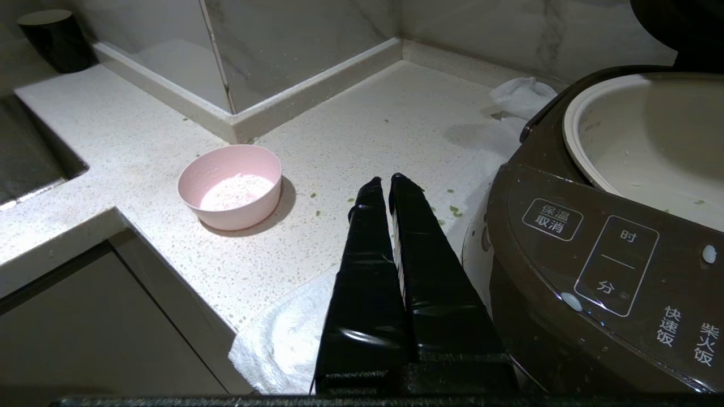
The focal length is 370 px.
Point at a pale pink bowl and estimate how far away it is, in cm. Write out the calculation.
Pixel: (245, 159)
Endpoints: (177, 187), (280, 187)
Apparent size = 280 - 177 = 103 px
Real size: about 12.2 cm
Distance = focal length * real size / apparent size = 370 * 12.2 / 103 = 43.8 cm
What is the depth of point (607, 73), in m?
0.33
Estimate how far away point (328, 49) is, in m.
0.61
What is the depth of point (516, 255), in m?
0.16
